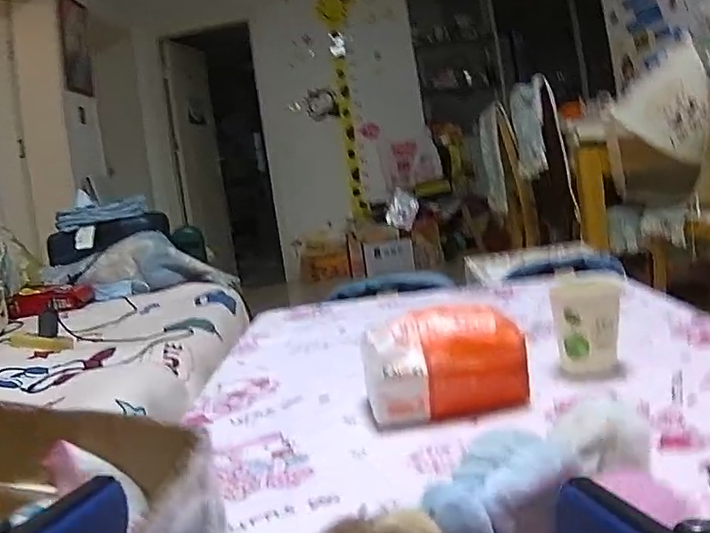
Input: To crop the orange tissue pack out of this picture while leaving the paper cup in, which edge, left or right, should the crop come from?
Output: left
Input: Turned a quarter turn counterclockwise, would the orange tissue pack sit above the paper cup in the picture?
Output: no
